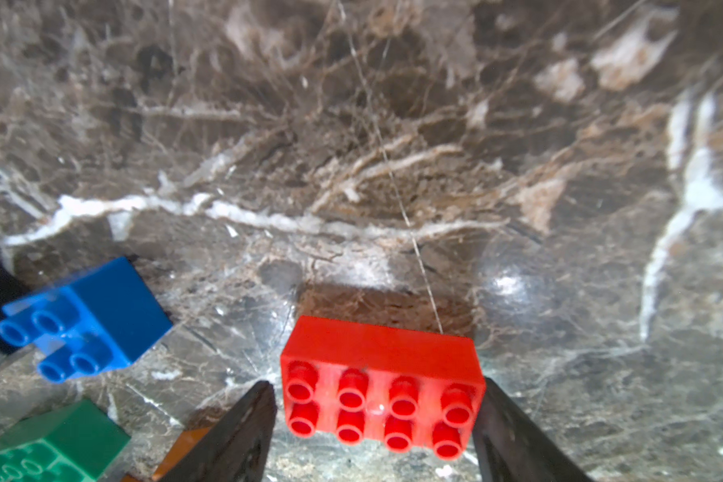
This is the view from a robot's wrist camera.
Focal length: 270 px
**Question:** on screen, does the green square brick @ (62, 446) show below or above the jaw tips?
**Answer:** below

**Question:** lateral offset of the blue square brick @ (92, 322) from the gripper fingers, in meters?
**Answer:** left by 0.093 meters

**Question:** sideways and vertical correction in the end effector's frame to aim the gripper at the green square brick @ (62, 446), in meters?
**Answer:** left by 0.145 meters; down by 0.048 meters

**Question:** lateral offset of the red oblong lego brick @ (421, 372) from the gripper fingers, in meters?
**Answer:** right by 0.014 meters

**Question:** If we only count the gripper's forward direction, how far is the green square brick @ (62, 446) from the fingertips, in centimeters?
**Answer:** 0.8 centimeters

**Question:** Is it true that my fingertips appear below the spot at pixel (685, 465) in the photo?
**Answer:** no

